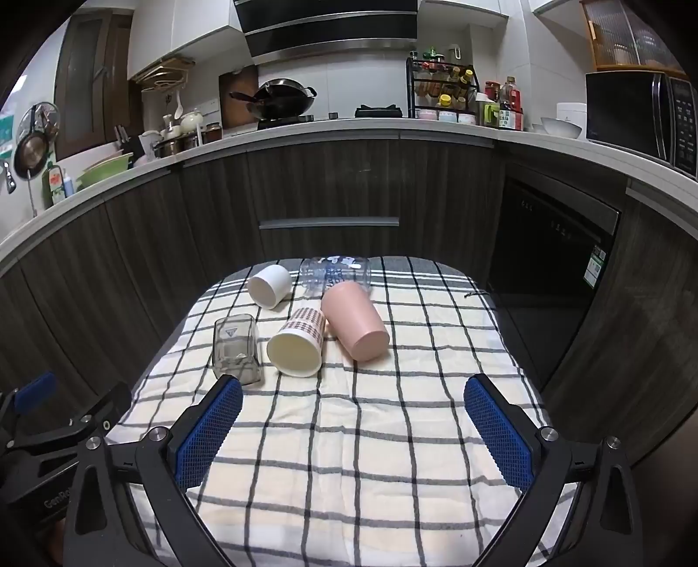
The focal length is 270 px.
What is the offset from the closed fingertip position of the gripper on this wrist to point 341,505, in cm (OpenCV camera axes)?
(-1.2, 16.5, 7.6)

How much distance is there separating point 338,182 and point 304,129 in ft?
0.81

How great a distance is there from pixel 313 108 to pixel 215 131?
60.5cm

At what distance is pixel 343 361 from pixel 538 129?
1.05m

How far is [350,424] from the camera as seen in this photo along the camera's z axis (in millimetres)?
288

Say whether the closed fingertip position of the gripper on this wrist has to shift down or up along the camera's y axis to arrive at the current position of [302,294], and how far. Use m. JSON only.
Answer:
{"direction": "up", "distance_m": 0.046}

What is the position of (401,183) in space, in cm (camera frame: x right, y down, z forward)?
(18.2, -43.7, 93.2)

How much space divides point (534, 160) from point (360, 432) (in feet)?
2.75

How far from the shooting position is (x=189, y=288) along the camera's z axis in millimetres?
1158

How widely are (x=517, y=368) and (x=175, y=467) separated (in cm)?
40.6

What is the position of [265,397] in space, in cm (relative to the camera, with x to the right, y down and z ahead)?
(-11.5, 12.9, 32.3)

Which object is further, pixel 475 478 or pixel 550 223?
pixel 550 223

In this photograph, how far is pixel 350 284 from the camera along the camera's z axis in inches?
16.12

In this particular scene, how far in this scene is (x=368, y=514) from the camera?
197 mm

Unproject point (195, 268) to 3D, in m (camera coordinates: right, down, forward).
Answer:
(-0.800, -0.155, 1.188)

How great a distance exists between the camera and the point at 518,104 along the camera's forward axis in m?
0.68

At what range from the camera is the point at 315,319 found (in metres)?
0.37

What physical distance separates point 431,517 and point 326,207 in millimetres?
1033

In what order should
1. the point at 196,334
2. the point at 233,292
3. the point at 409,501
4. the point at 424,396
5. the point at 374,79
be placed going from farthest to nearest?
the point at 374,79 → the point at 233,292 → the point at 196,334 → the point at 424,396 → the point at 409,501

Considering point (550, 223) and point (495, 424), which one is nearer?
point (495, 424)

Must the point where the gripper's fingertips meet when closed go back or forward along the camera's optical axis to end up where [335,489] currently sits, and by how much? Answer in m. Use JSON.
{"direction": "forward", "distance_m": 0.092}

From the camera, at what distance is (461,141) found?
0.80 metres

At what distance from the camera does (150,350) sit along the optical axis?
87.8cm

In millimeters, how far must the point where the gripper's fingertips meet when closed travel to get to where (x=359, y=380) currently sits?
227

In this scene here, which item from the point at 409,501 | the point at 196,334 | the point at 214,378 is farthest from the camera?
the point at 196,334

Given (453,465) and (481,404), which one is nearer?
(481,404)

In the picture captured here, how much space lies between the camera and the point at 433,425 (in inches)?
10.93
